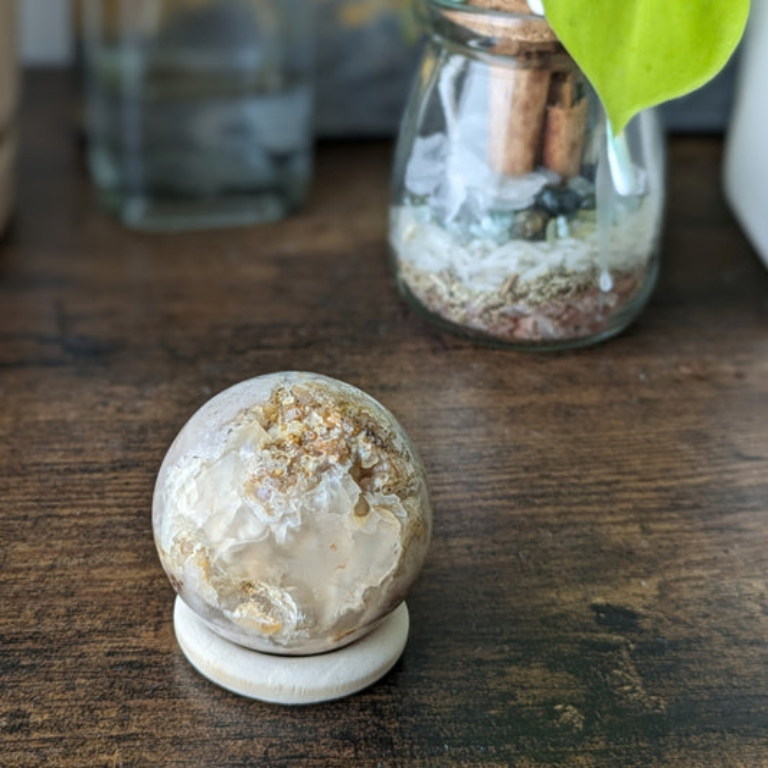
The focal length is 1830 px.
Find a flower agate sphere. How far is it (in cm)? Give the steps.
Position in the image: (291, 515)
Endpoints: (286, 373), (297, 653)
Span in pixels = sqrt((297 - 286)^2 + (653 - 373)^2) = 280 px
Actual span: about 5.4 cm
Distance from the camera = focal length * actual span / span in pixels = 1830 * 5.4 / 280 = 35.3 cm
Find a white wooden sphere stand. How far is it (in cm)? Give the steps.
Position in the image: (291, 669)
Endpoints: (185, 654), (392, 663)
Span in pixels = sqrt((392 - 185)^2 + (663 - 654)^2) = 207 px
Actual span: about 4.2 cm
Distance from the camera = focal length * actual span / span in pixels = 1830 * 4.2 / 207 = 37.1 cm
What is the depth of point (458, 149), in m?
0.48
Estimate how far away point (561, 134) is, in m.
0.47
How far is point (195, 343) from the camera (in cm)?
50.4
